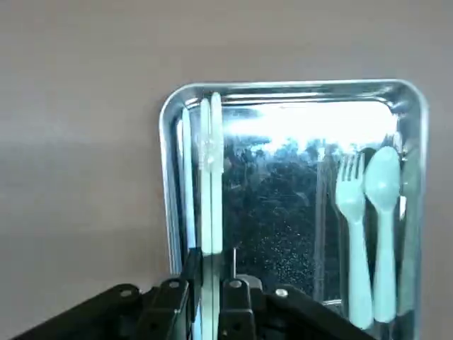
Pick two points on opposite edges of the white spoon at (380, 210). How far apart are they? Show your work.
Physical span: about 15.4 cm
Edges: (377, 320), (383, 147)
Span in pixels = sqrt((383 - 377)^2 + (320 - 147)^2) = 173 px
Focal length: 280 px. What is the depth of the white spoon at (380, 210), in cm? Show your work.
Distance from the camera = focal length * physical span / span in pixels = 280 * 15.4 / 173 = 24.9 cm
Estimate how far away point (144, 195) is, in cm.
21.7
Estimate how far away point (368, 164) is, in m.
0.233
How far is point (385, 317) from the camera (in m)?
0.244
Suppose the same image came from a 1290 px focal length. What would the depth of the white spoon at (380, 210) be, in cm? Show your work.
Distance from the camera = focal length * physical span / span in pixels = 1290 * 15.4 / 173 = 114.8 cm
